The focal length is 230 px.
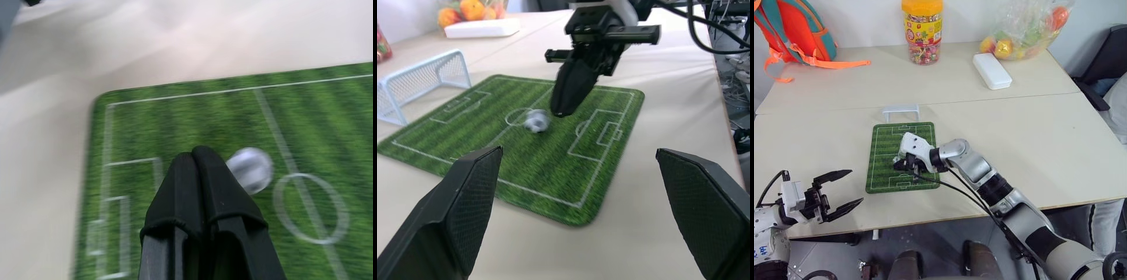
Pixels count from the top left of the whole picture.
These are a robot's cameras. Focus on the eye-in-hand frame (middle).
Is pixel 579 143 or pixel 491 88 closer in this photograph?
pixel 579 143

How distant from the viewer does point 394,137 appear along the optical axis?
0.246m

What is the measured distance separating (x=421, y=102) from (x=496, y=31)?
37.2 centimetres

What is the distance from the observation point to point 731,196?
2.45 inches

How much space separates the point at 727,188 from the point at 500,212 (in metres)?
0.134

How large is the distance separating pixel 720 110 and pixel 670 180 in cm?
19.7

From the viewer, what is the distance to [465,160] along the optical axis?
0.254 ft

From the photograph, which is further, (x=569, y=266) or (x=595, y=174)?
(x=595, y=174)

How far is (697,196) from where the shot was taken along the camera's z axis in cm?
7.3

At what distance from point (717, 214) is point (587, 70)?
157mm

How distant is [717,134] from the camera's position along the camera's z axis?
20.7cm

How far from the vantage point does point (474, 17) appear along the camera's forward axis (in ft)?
2.316

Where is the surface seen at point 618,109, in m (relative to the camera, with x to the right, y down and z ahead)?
(0.060, -0.034, 0.250)

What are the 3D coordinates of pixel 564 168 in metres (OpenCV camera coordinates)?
(0.001, 0.022, 0.182)

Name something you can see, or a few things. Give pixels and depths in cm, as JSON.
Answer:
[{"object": "ball", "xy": [535, 122], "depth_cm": 22.3}]

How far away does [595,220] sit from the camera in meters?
0.145

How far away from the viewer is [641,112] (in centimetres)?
24.7

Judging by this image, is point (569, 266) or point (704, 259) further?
point (569, 266)
